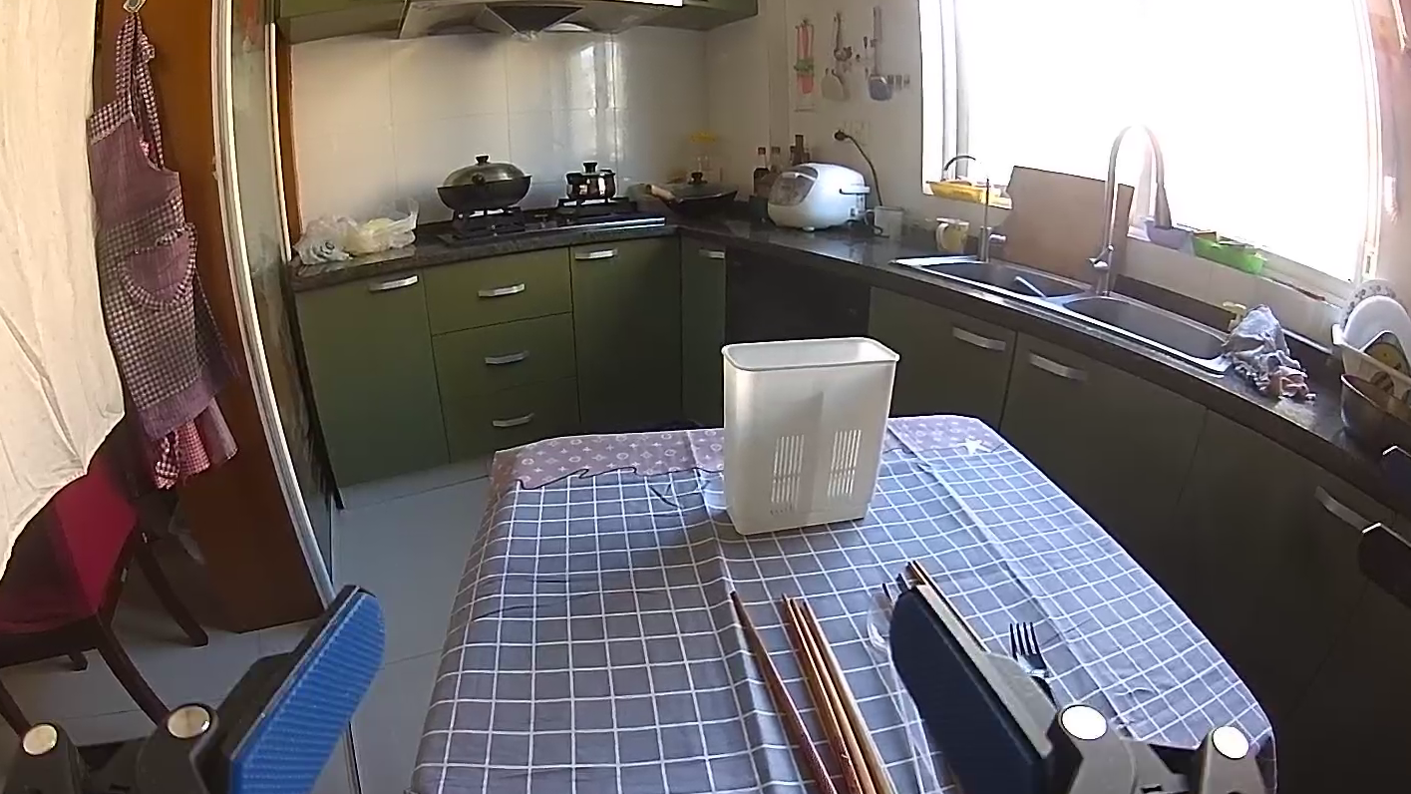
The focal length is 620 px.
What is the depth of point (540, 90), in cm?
211.0
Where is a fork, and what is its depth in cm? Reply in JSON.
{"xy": [1025, 640], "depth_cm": 36.6}
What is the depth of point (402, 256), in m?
1.670
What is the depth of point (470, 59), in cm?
195.0
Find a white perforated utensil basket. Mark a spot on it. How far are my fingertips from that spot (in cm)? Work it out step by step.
Where the fingertips would meet: pixel (634, 582), depth ≈ 13.1 cm
White perforated utensil basket: pixel (803, 406), depth ≈ 47.4 cm
Ahead = object depth − fingertip depth = 47.4 − 13.1 = 34.3 cm
Right of the fingertips ≈ 13.3 cm
Down from the fingertips ≈ -4.8 cm
Straight-line distance = √(ahead² + right² + down²) = √(34.3² + 13.3² + (-4.8)²) = 37.1 cm
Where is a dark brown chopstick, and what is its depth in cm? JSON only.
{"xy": [776, 685], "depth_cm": 36.4}
